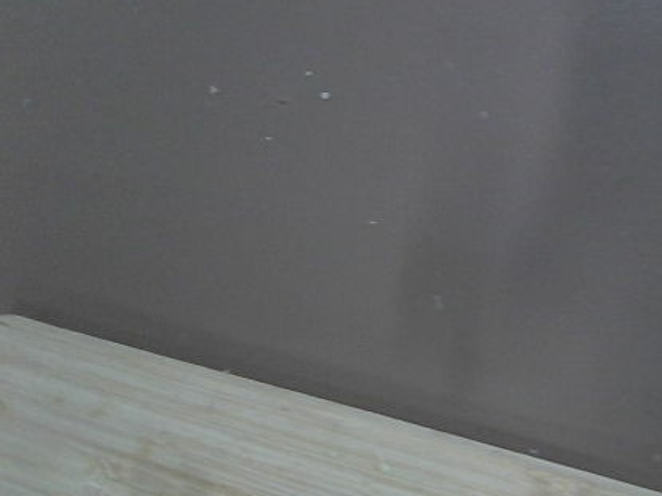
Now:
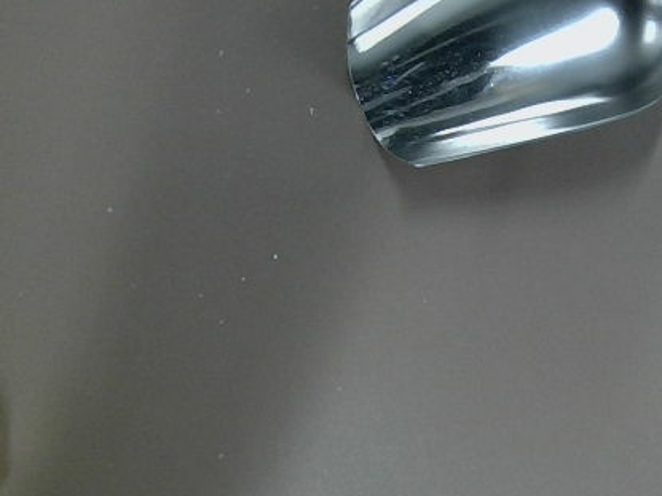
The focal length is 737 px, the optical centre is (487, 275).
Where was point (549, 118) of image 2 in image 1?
out of view
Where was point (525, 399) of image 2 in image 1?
out of view
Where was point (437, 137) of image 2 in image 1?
out of view
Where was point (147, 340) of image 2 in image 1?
out of view
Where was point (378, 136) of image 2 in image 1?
out of view
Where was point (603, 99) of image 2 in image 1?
out of view
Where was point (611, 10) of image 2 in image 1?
out of view
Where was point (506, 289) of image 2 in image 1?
out of view
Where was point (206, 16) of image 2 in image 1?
out of view
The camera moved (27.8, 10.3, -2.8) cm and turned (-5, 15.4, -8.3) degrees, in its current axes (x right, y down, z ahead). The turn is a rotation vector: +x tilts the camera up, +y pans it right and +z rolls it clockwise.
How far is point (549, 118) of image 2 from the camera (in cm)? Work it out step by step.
Same point in image 1: out of view, so can't triangulate
Estimated depth ~ 29.0 cm
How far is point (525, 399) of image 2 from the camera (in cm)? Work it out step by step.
Same point in image 1: out of view, so can't triangulate
Estimated depth ~ 31.2 cm
